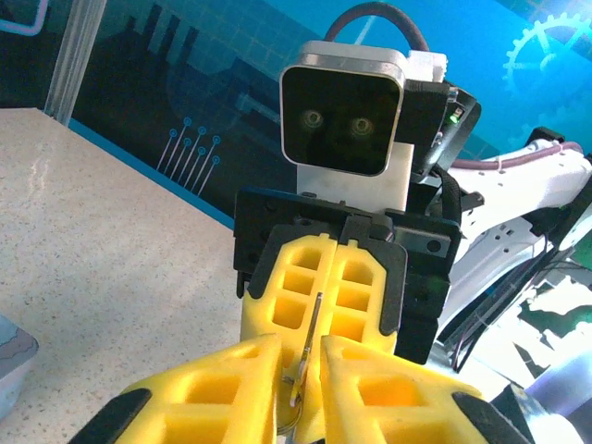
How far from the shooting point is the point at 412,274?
162 mm

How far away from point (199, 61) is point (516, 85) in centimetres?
59.9

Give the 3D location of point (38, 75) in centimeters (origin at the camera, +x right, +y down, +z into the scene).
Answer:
(-52.0, -29.5, 71.9)

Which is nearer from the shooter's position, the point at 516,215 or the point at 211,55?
the point at 516,215

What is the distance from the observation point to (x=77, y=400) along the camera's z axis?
1.076ft

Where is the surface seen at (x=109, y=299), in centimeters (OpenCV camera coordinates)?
(-23.0, 9.6, 44.2)

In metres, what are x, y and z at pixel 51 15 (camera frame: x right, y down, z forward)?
(-0.462, -0.389, 0.673)

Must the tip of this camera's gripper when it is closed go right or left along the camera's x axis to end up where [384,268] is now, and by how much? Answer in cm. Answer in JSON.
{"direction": "right", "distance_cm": 3.0}

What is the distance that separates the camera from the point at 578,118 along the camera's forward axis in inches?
24.79

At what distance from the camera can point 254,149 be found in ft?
2.473

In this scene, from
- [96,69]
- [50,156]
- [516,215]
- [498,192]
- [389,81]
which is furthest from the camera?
[96,69]

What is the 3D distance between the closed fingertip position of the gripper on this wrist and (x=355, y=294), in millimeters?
34

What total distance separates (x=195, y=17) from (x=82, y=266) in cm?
51.9

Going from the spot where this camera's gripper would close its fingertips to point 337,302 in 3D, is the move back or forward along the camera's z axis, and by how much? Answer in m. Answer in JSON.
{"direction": "forward", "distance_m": 0.028}

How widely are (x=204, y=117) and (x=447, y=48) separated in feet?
1.588

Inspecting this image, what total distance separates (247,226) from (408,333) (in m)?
0.089

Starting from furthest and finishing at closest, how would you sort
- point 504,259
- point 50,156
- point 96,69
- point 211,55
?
point 96,69 > point 211,55 > point 50,156 > point 504,259

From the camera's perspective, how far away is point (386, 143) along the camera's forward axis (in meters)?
0.137

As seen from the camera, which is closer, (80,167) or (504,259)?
(504,259)

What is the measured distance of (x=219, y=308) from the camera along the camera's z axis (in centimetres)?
53.2

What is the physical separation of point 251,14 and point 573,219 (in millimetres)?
619

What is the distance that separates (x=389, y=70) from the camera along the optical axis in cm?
12.0

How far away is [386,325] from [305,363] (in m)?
0.028

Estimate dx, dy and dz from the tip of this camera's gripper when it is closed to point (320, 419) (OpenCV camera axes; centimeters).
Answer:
(0.5, 2.0, 0.5)

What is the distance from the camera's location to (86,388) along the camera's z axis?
0.342 metres

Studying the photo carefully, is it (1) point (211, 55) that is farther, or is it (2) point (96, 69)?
(2) point (96, 69)

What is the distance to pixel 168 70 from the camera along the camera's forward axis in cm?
73.7
